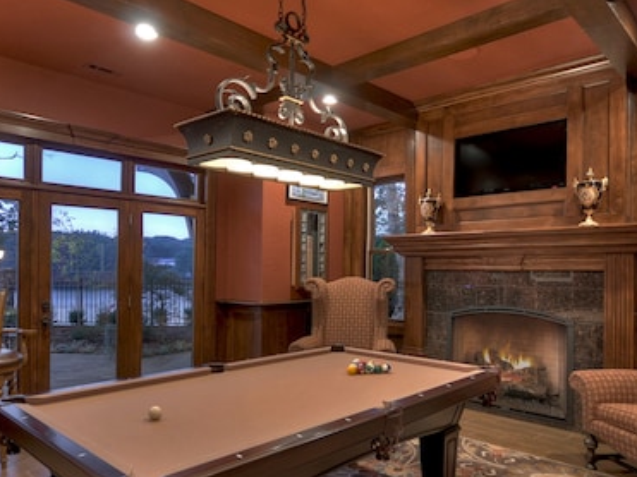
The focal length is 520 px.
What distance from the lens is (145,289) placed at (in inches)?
204

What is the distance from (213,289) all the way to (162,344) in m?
0.82

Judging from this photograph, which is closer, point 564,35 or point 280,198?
point 564,35

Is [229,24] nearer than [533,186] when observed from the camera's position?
Yes

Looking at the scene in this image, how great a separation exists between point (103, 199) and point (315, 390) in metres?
3.15

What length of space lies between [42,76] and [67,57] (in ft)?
1.34

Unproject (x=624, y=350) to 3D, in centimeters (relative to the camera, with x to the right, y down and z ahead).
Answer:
(238, 88, 424)

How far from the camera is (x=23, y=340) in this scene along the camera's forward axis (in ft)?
13.0

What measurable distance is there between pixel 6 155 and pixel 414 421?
3831 millimetres

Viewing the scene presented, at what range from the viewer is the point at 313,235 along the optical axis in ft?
20.2

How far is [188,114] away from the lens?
18.1 feet

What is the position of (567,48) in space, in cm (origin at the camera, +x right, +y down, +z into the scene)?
(195, -150, 416)

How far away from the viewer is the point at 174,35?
324 centimetres

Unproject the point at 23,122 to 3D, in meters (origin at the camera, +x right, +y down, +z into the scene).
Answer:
(-2.48, -0.97, 4.17)

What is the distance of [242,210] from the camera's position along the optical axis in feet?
18.9

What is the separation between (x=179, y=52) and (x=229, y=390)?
9.09ft

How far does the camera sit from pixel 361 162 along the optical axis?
3125mm

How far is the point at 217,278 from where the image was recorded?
5868 millimetres

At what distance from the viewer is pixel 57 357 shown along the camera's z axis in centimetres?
450

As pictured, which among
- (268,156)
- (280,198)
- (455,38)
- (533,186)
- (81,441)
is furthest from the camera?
(280,198)

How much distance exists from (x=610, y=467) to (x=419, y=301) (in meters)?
2.20

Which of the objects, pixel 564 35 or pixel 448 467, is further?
pixel 564 35

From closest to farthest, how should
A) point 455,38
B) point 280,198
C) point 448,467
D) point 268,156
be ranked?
point 268,156 < point 448,467 < point 455,38 < point 280,198
